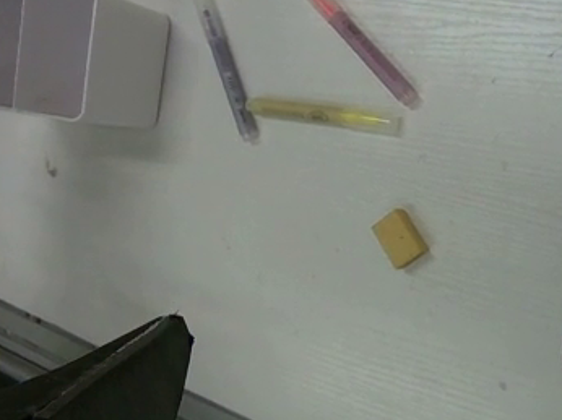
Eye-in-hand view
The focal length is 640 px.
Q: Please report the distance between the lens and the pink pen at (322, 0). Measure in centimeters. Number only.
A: 42.8
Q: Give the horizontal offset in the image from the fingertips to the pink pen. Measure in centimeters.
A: left by 3.6
